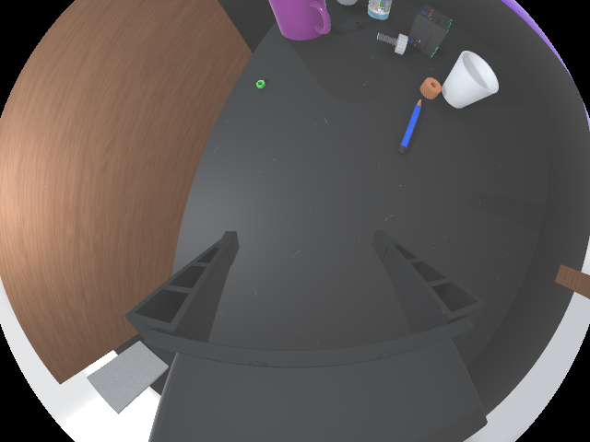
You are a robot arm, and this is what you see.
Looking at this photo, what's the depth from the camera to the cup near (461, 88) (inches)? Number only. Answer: 6.1
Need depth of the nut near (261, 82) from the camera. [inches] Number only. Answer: 10.1
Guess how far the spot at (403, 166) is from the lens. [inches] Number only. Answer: 9.3
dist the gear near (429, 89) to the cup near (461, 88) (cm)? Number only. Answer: 5.3
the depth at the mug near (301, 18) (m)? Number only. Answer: 0.184
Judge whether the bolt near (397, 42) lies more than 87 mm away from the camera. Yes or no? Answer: Yes
